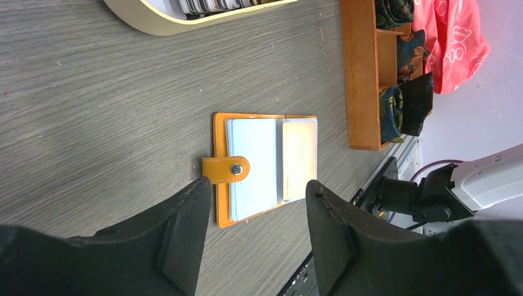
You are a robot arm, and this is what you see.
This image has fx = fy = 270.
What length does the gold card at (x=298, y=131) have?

8.8 centimetres.

